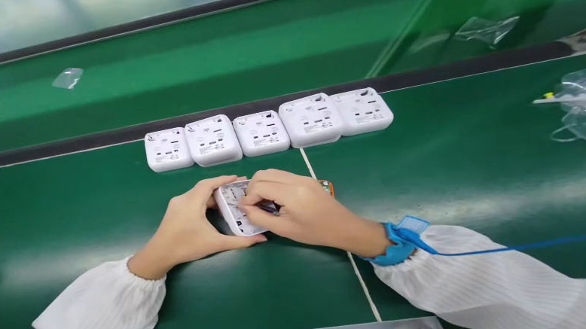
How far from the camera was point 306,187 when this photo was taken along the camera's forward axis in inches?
8.79

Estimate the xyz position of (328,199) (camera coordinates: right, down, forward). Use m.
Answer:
(0.031, 0.043, 0.233)

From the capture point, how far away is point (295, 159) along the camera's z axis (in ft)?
1.130

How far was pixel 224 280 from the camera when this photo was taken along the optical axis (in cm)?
24.1

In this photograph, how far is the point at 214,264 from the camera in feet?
0.815

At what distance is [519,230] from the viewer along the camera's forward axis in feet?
1.123

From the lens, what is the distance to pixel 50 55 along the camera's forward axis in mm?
401

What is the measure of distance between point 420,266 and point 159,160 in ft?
1.021

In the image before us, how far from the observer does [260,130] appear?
33.0 centimetres

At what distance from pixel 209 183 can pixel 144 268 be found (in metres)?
0.131

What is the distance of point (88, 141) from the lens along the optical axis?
0.303 m

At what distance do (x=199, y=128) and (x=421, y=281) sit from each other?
310 mm

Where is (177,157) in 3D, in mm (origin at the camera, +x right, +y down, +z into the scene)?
(-149, -16, 292)

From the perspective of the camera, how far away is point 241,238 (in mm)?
232

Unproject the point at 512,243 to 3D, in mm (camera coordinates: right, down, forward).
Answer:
(232, 119, 337)
